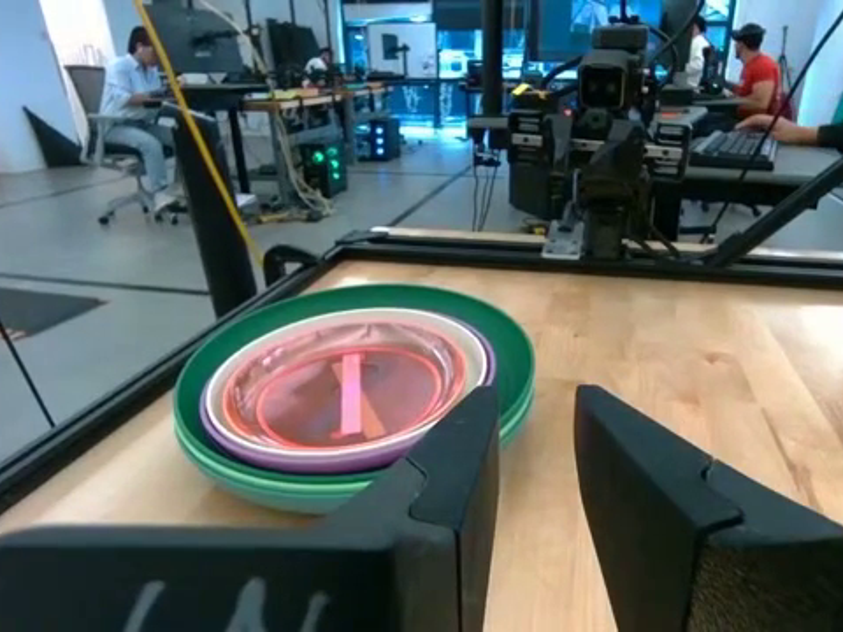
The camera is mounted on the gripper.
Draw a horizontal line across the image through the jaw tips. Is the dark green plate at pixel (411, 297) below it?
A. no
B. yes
A. no
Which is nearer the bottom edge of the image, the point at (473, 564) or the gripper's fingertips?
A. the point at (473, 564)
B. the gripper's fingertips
A. the point at (473, 564)
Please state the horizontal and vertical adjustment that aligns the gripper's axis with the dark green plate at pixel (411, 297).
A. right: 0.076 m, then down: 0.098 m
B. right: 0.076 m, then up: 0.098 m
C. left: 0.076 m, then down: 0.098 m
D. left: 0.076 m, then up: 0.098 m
C. left: 0.076 m, then down: 0.098 m
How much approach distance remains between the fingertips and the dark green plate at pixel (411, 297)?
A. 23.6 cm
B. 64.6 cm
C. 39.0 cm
C. 39.0 cm
